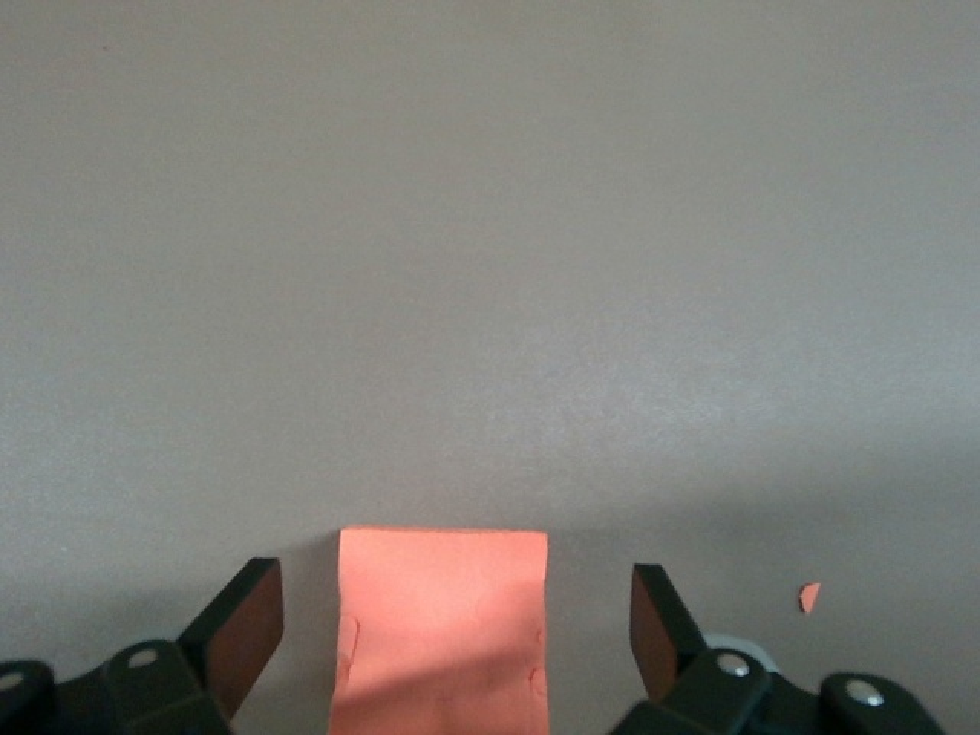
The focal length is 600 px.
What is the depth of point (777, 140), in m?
0.289
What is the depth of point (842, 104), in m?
0.302
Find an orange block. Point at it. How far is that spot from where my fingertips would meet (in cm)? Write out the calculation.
Where the fingertips would meet: pixel (457, 598), depth ≈ 16.4 cm
Orange block: pixel (440, 642), depth ≈ 16.1 cm
Ahead = object depth - fingertip depth = 16.1 - 16.4 = -0.3 cm
Right of the fingertips ≈ -0.5 cm
Down from the fingertips ≈ 1.1 cm
Straight-line distance = √(ahead² + right² + down²) = √((-0.3)² + (-0.5)² + 1.1²) = 1.2 cm
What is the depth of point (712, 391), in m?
0.251
